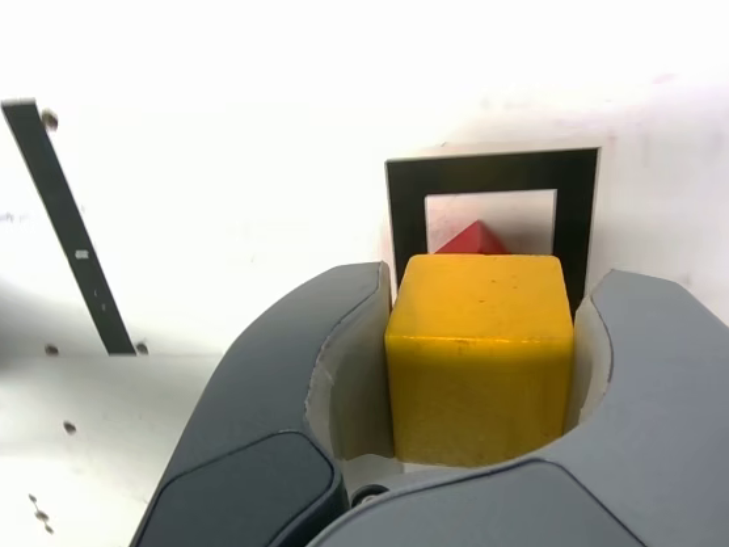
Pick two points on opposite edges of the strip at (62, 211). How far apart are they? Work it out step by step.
True size ≈ 14.7 cm
Endpoints: (16, 102), (122, 353)
Apparent size = sqrt((122 - 16)^2 + (353 - 102)^2) = 272 px
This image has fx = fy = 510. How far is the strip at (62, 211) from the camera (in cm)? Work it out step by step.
Distance = focal length * true size / apparent size = 510 * 14.7 / 272 = 27.6 cm
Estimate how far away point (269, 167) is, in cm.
25.2
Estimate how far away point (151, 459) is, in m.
0.367
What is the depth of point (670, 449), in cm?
6.2
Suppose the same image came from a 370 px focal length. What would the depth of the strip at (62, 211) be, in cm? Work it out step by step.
Distance = focal length * true size / apparent size = 370 * 14.7 / 272 = 20.0 cm
